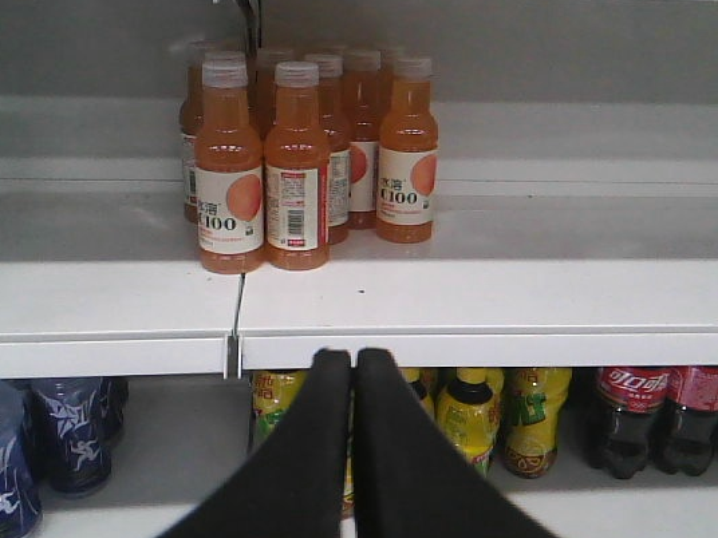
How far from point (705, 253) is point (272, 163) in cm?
48.1

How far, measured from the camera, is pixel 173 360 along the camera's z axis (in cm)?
54.6

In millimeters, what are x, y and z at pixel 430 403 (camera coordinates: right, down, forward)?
(74, 139, 698)

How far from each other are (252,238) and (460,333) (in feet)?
0.71

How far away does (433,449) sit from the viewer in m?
0.09

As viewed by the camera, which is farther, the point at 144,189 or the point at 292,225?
the point at 144,189

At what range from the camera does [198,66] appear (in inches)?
26.52

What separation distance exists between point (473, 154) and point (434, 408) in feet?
1.11

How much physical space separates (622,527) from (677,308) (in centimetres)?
29.5

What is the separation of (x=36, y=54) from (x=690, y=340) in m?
0.75

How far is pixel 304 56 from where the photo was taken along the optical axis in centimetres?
64.7

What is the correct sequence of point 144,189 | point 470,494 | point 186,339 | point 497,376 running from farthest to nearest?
point 144,189 > point 497,376 > point 186,339 > point 470,494

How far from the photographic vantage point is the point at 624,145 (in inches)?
34.23

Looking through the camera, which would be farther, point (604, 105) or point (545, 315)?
point (604, 105)

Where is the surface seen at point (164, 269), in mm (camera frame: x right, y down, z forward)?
(-189, 0, 645)

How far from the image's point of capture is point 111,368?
1.778ft

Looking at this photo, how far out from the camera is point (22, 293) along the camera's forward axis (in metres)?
0.59

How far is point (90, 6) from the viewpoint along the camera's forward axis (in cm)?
73.9

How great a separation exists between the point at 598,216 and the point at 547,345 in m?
0.31

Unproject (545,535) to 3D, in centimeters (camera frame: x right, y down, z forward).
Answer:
(1.8, 2.6, 6.7)

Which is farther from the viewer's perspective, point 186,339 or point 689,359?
point 689,359

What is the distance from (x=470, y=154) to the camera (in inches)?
33.79

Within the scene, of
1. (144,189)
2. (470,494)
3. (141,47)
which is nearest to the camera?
(470,494)
